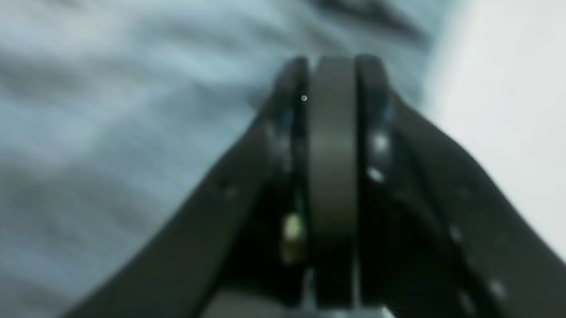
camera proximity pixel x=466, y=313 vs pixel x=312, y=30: pixel x=466, y=313
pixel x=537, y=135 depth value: 0.178 metres
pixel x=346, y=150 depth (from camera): 0.091 metres
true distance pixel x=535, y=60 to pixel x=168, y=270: 0.149 metres
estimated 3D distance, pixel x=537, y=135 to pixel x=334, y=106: 0.111 metres
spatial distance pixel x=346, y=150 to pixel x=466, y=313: 0.033 metres
